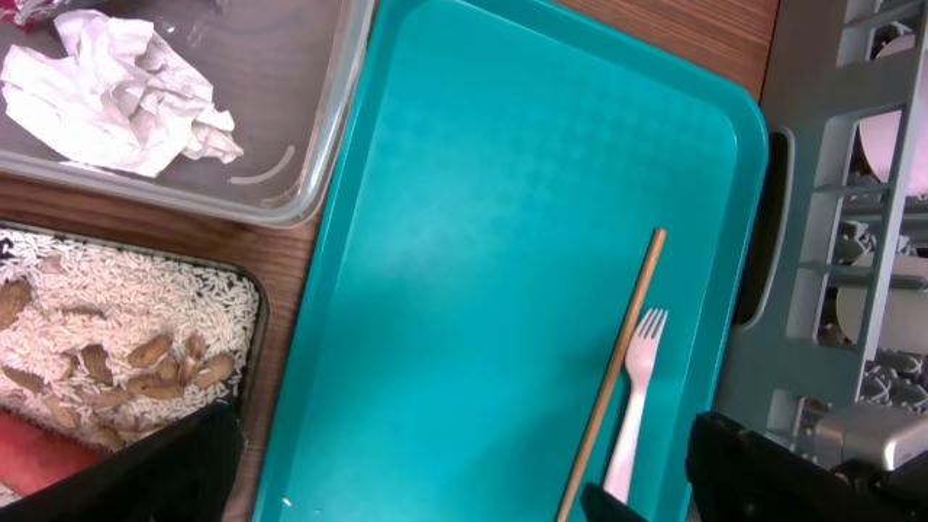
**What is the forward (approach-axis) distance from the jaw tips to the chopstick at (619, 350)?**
20.5 cm

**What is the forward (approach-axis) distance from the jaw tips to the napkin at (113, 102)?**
15.2 cm

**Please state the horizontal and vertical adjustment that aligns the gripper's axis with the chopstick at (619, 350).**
right by 11.1 cm, then down by 13.3 cm

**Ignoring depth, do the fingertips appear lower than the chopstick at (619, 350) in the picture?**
yes

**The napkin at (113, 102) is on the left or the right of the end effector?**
left

